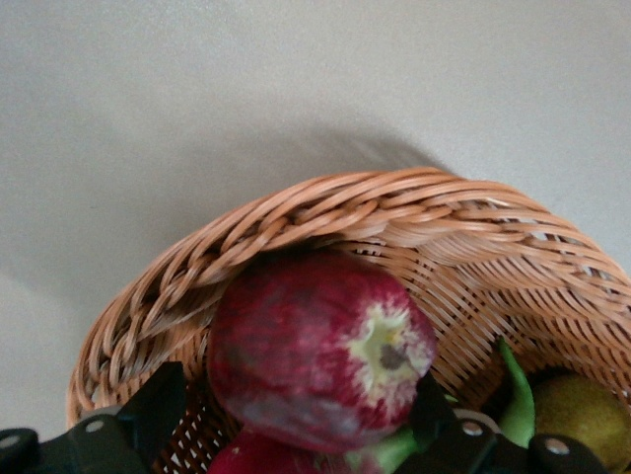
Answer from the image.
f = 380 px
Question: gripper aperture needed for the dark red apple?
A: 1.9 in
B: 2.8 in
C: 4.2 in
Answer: B

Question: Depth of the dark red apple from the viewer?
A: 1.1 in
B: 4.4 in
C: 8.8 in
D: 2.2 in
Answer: B

